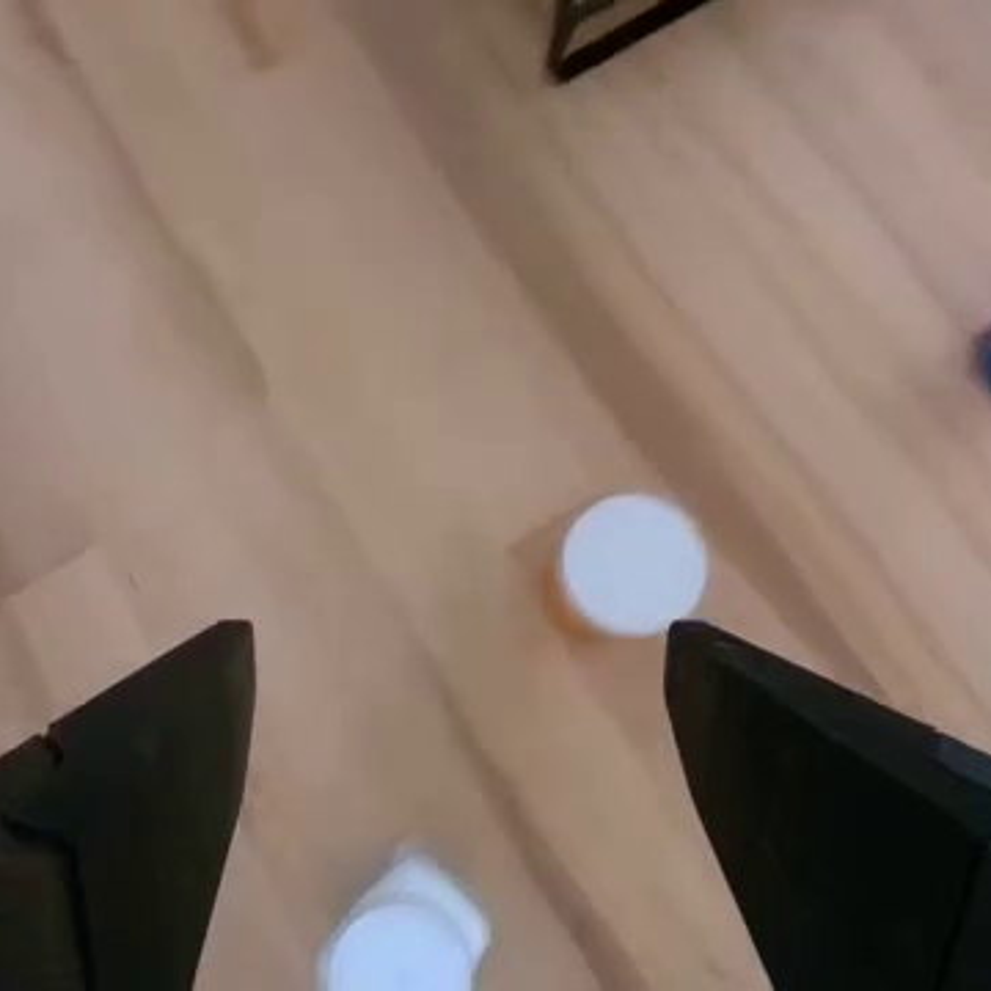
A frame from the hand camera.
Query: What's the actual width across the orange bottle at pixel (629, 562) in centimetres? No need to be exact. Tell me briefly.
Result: Something like 5 centimeters.
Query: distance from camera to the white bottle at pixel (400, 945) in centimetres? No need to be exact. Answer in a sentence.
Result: It's 24 centimeters away.
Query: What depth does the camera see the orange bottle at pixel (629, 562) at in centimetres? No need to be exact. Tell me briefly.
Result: Somewhere near 28 centimeters.
